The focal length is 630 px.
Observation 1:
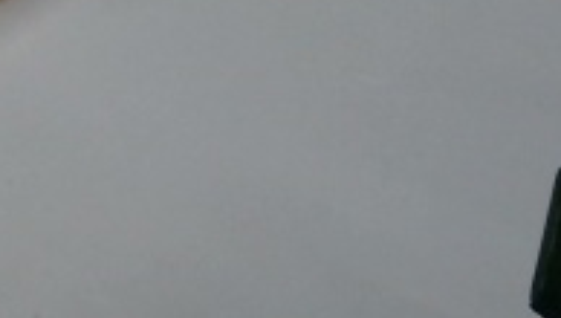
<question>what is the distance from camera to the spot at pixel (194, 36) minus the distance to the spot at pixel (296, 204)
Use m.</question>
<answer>0.076 meters</answer>
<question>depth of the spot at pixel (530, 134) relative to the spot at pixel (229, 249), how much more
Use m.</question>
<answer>0.047 meters</answer>
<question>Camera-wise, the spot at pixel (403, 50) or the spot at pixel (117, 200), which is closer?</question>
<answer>the spot at pixel (117, 200)</answer>
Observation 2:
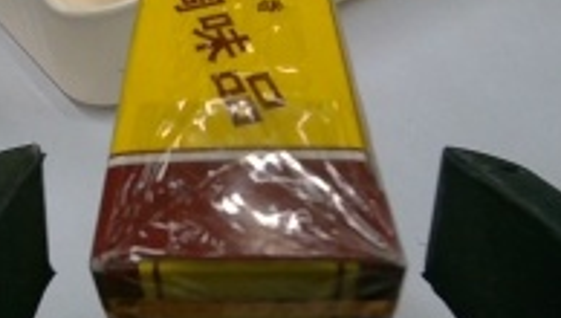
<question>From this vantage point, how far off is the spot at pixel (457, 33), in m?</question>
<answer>0.288 meters</answer>
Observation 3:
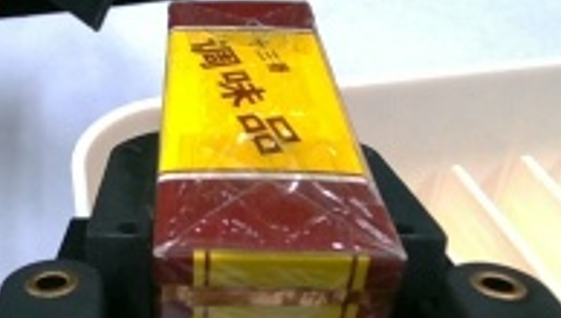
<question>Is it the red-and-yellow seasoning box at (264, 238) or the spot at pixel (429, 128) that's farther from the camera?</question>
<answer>the spot at pixel (429, 128)</answer>
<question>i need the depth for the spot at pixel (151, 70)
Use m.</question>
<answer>0.344 meters</answer>
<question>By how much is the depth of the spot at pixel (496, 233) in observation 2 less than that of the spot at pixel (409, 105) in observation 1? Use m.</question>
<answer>0.175 meters</answer>
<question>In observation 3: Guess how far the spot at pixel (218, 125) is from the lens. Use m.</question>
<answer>0.083 meters</answer>
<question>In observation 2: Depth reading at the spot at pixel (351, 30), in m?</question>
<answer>0.287 meters</answer>
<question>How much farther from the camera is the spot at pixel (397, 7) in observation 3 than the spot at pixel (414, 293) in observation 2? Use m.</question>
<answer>0.226 meters</answer>
